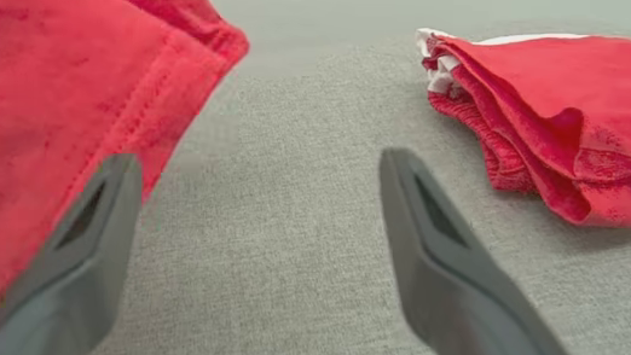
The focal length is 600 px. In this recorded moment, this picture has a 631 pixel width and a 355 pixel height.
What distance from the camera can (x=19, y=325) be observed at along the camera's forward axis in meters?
0.07

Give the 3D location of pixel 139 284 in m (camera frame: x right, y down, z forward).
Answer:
(-0.078, 0.047, 0.261)

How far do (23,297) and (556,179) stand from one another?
0.824 feet

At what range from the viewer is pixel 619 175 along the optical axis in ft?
0.89

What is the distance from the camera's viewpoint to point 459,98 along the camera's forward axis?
358 millimetres

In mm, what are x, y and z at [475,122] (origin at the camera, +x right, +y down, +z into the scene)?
(83, -30, 326)

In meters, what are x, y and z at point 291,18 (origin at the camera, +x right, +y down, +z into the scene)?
(-0.030, -0.204, 0.755)

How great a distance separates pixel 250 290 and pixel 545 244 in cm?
13.2

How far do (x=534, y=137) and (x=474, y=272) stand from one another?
219mm

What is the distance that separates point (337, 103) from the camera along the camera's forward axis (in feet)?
1.27

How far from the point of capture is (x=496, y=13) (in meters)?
0.80

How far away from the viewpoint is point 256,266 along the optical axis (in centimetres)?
27.0

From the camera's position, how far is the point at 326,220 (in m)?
0.29

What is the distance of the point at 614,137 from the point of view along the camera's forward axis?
266 mm

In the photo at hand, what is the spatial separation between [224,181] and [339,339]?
114 mm

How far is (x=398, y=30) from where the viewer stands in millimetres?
789
